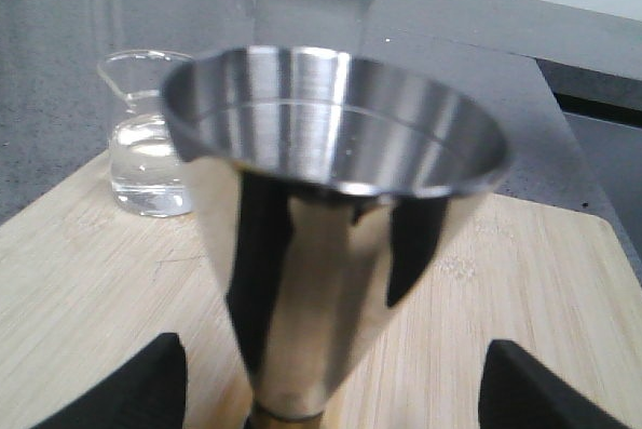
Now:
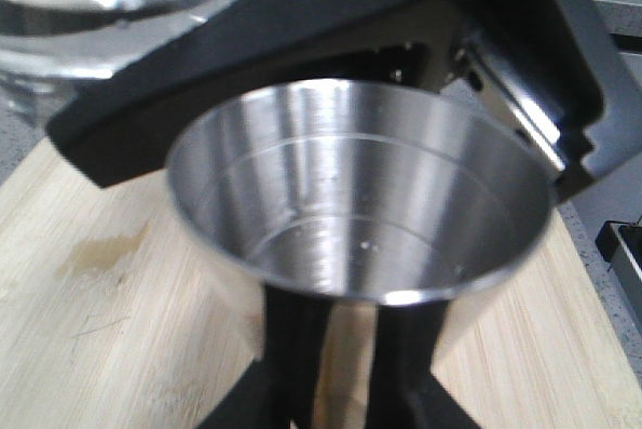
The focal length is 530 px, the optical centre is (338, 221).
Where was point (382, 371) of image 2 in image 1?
on the gripper
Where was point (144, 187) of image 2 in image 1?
hidden
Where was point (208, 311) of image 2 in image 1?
hidden
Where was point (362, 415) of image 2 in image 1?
moved
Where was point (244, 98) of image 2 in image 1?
moved
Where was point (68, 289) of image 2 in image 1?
[158, 227]
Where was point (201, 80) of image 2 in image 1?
moved
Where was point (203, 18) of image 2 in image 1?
out of view
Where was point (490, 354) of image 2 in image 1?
[540, 342]
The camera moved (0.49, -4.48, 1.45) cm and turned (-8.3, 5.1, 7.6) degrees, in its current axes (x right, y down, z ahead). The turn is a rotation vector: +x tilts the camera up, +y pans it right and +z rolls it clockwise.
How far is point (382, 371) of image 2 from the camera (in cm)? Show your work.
In image 1: it moves with the camera, so can't triangulate
Estimated depth ≈ 6.3 cm
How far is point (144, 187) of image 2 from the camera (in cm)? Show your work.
In image 1: hidden, so can't triangulate
Estimated depth ≈ 26.0 cm
